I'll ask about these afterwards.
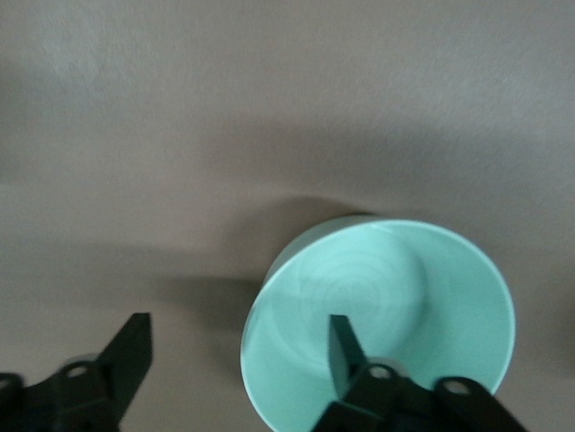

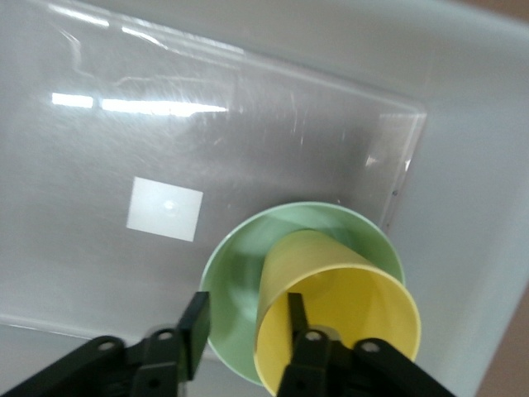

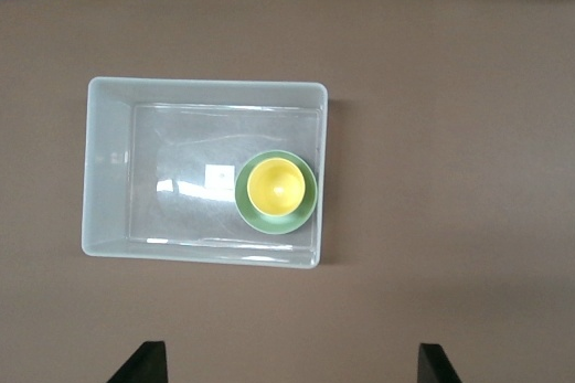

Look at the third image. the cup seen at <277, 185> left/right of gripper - Left.
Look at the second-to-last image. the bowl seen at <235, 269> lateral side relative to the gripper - Left.
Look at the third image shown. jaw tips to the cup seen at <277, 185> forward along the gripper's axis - 43 cm.
